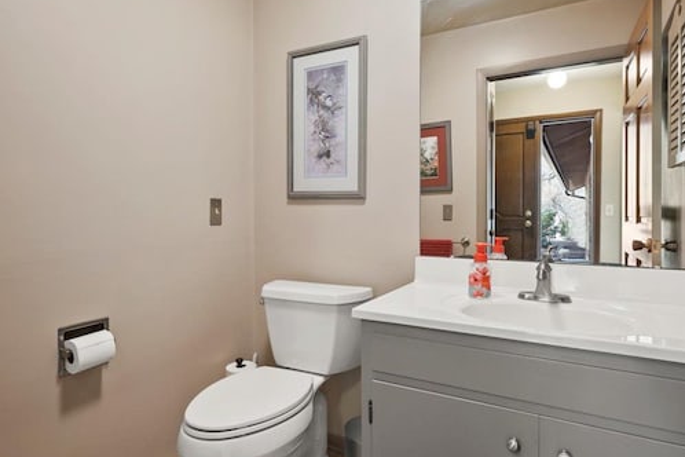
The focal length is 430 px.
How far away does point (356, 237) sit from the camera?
6.23ft

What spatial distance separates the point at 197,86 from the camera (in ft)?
6.09

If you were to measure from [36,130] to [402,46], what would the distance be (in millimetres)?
1341

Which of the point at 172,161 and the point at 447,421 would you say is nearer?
the point at 447,421

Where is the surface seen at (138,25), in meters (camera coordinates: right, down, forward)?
(-0.77, -0.77, 1.60)

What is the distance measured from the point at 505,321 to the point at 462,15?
45.4 inches

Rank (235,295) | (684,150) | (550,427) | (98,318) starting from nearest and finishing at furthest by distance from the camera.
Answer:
(550,427)
(684,150)
(98,318)
(235,295)

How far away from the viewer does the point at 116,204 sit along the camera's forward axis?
5.10 feet

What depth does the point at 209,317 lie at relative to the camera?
6.44 feet

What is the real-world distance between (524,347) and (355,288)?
836 mm

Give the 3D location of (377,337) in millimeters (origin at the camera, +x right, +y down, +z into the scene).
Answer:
(102, 317, 1275)

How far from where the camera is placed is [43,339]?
1.36 metres

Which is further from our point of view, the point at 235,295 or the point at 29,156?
the point at 235,295

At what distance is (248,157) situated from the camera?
7.00 ft

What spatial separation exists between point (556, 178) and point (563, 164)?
2.0 inches

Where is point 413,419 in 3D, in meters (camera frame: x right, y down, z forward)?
(0.20, 0.53, 1.22)

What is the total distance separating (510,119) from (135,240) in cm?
148

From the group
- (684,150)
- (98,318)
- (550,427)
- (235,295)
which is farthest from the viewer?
(235,295)

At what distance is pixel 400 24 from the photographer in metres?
1.75

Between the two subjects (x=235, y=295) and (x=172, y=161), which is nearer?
(x=172, y=161)

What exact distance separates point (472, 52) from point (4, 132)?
1603 mm

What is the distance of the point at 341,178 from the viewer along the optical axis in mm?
1902

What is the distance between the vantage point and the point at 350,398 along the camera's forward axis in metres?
1.94
